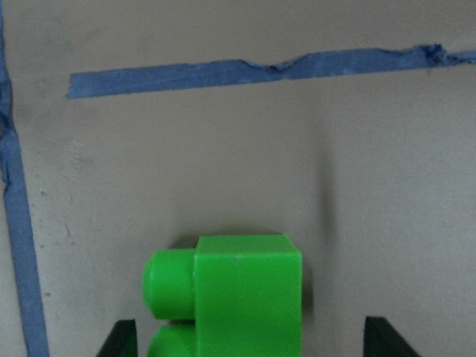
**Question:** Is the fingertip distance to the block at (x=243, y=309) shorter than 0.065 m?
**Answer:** Yes

